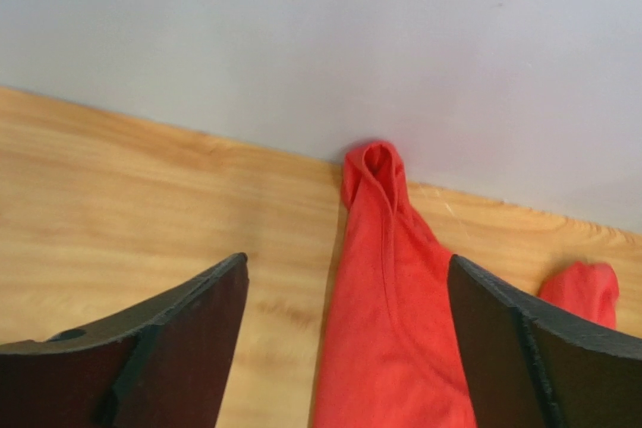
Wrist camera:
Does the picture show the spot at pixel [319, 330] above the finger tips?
No
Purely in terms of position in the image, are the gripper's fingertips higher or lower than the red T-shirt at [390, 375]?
Higher
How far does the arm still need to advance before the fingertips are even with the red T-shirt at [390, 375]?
2.0 centimeters
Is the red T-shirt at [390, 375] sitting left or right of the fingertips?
Right
